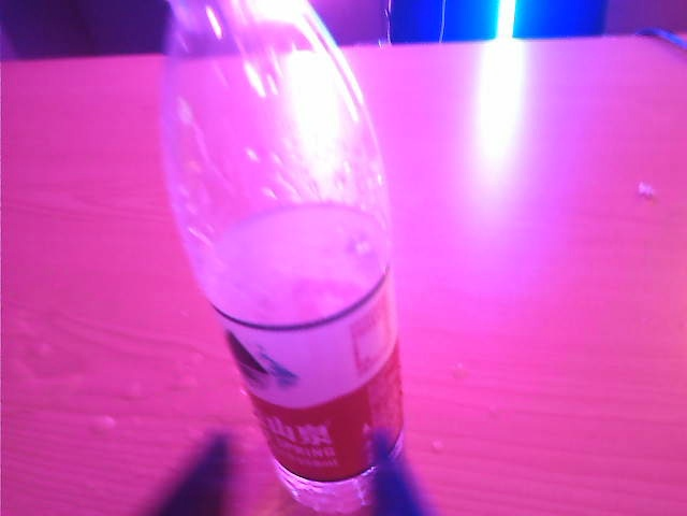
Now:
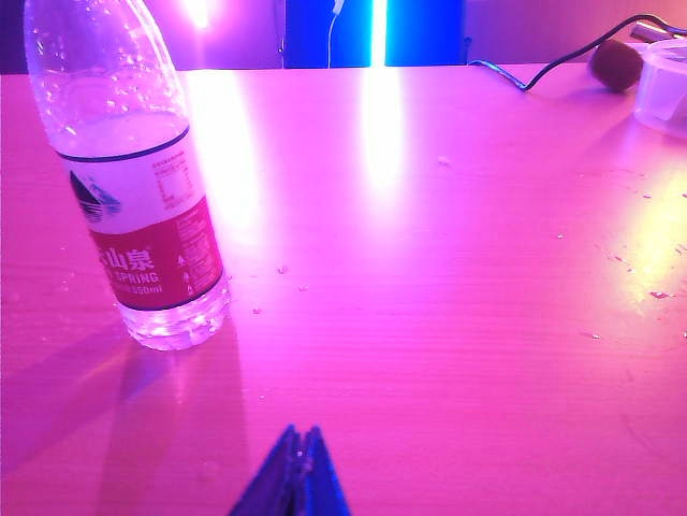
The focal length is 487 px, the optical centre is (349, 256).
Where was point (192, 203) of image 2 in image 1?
[388, 354]
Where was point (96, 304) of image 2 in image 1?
[231, 413]
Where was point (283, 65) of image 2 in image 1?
[390, 38]
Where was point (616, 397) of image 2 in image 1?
out of view
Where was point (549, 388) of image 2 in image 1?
out of view
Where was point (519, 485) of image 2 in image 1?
out of view
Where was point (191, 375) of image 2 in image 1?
out of view
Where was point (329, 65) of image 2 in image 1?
[441, 37]
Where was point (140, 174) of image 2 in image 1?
[330, 342]
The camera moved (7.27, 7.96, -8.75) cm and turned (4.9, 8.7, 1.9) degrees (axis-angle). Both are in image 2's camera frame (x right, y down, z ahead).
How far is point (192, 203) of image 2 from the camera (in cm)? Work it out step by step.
Match in image 1: (388, 354)
Lens distortion: small
Without the rotation = (388, 354) rotated by (-4.9, -8.7, -1.9) degrees = (318, 398)
Parallax in y = 398 − 203 = 195 px
Pixels from centre = 398 − 256 = 142 px
Depth = (focal length × move down − pixels from centre × move ahead) ÷ parallax = (487 × 7.96 − 142 × (-8.75)) ÷ 195 = (3876.52 − (-1242.5)) ÷ 195 = 5119.02 ÷ 195 = 26.3 cm
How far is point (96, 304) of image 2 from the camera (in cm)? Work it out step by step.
Match in image 1: (231, 413)
Lens distortion: small
Without the rotation = (231, 413) rotated by (-4.9, -8.7, -1.9) degrees = (150, 475)
Parallax in y = 475 − 304 = 171 px
Pixels from centre = 475 − 256 = 219 px
Depth = (focal length × move down − pixels from centre × move ahead) ÷ parallax = (487 × 7.96 − 219 × (-8.75)) ÷ 171 = (3876.52 − (-1916.25)) ÷ 171 = 5792.77 ÷ 171 = 33.9 cm
